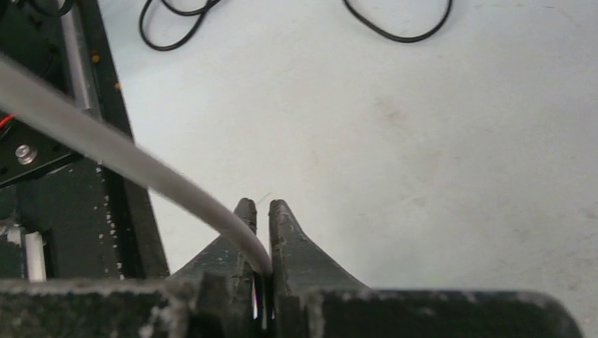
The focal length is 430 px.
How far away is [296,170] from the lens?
0.28 metres

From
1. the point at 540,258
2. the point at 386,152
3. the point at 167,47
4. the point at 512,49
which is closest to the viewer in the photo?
the point at 540,258

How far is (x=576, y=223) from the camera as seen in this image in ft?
0.80

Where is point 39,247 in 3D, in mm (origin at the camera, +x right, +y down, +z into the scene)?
(-166, 50, 264)

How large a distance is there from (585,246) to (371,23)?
0.19 meters

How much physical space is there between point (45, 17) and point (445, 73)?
33.3 cm

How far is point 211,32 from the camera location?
33.9 centimetres

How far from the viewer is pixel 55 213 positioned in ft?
0.90

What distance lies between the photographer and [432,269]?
23.9cm

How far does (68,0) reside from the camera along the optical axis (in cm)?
34.6

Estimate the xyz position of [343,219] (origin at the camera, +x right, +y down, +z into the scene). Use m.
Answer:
(0.025, 0.030, 0.257)

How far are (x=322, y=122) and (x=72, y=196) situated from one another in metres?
0.17

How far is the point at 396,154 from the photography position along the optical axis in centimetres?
27.2

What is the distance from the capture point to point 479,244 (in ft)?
0.79

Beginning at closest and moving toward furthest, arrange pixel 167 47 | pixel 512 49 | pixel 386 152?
pixel 386 152 → pixel 512 49 → pixel 167 47

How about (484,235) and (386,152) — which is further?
(386,152)

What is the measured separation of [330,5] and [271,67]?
0.239ft

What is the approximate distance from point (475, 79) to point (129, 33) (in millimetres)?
271

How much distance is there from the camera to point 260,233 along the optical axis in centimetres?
25.5

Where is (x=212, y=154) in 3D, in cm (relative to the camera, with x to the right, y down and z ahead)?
(-5.8, -1.0, 28.7)

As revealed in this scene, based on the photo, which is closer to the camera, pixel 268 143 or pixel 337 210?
pixel 337 210

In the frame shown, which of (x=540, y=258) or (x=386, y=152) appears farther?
(x=386, y=152)
